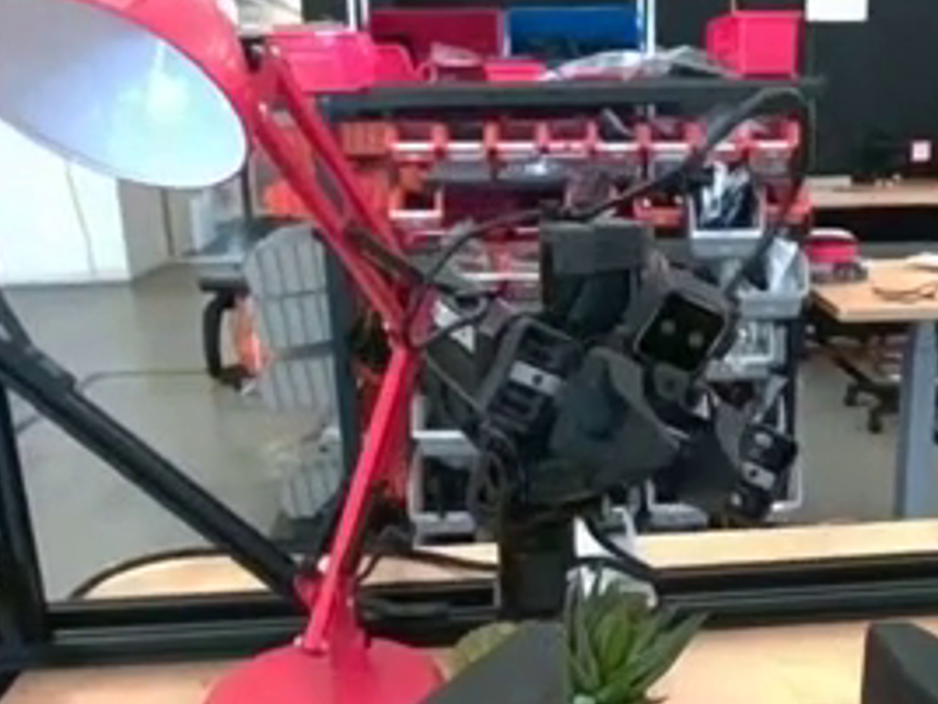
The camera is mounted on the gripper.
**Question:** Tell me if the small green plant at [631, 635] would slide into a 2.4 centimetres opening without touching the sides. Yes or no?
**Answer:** No

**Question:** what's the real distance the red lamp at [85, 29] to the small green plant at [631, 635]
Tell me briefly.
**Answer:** Around 37 centimetres.

